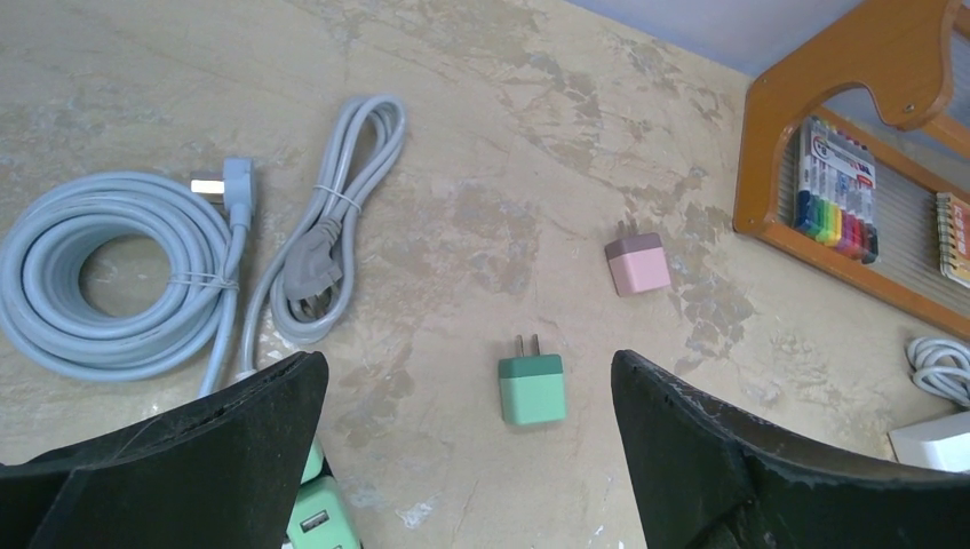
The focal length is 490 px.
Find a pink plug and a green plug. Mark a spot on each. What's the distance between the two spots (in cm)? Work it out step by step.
Pink plug: pixel (635, 252), depth ≈ 39.2 cm
Green plug: pixel (530, 374), depth ≈ 33.7 cm
Difference in the image plane ≈ 12.4 cm
Depth difference = 39.2 − 33.7 = 5.5 cm
Distance = √(difference in the image plane² + depth difference²) = √(12.4² + 5.5²) = 13.6 cm
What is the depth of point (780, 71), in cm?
48.6
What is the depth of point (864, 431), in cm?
47.4
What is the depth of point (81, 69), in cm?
30.8
